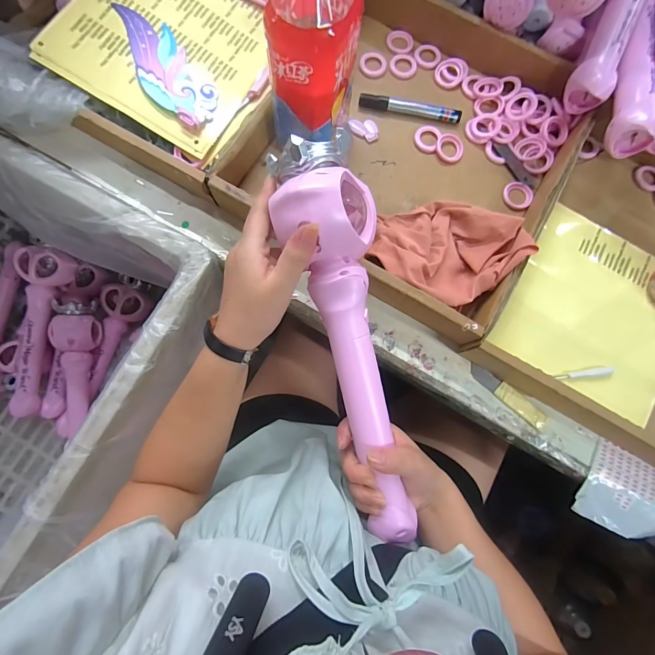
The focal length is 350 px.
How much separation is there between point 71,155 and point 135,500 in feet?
1.425

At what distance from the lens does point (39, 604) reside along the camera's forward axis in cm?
14.2

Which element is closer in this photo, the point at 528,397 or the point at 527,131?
the point at 528,397

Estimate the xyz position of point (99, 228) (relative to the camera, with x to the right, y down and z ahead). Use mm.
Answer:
(-272, -118, 414)

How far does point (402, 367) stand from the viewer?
1.341 ft

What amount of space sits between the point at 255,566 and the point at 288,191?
10.26 inches

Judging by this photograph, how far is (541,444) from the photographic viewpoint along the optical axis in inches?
15.60

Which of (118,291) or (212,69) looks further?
(118,291)

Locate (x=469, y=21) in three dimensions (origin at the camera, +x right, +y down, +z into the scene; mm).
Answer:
(181, -388, 450)

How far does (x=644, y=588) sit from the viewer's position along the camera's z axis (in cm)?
65.0

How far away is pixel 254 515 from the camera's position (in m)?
0.260

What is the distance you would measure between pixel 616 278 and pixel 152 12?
2.120ft

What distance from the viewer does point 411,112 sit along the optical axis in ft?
1.530

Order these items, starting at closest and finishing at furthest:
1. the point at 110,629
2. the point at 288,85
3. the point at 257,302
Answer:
1. the point at 110,629
2. the point at 257,302
3. the point at 288,85

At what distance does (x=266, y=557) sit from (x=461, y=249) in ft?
1.245

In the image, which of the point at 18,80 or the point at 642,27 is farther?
the point at 642,27

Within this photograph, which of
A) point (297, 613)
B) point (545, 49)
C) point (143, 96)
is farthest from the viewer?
point (545, 49)

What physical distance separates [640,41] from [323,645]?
2.168ft

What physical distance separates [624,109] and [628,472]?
40.7cm

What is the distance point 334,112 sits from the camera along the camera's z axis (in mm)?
380

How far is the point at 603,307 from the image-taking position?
1.389 ft

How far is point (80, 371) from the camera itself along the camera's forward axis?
70.0cm

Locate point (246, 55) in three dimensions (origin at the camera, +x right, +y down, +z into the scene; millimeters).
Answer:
(-101, -342, 442)
